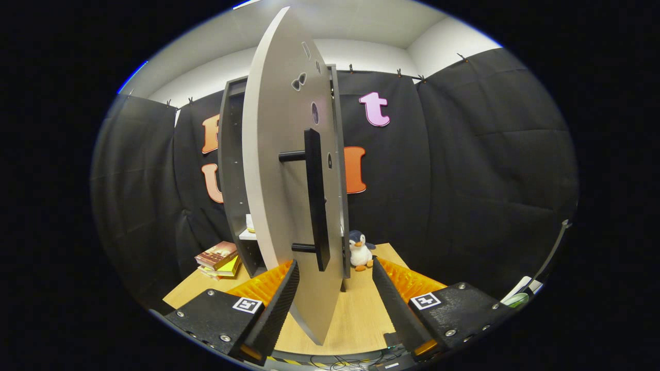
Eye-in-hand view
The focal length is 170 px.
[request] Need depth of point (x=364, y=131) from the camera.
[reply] around 94.0 centimetres
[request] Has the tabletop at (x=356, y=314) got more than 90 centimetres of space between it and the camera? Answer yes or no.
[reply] no
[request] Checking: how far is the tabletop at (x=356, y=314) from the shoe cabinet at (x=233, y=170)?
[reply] around 70.5 centimetres
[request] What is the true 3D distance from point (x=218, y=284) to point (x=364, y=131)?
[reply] around 122.6 centimetres
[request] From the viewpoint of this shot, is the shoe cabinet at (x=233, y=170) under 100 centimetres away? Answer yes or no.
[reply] yes
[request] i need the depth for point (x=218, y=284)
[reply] around 52.8 centimetres
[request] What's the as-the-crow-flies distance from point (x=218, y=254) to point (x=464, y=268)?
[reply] around 135.6 centimetres
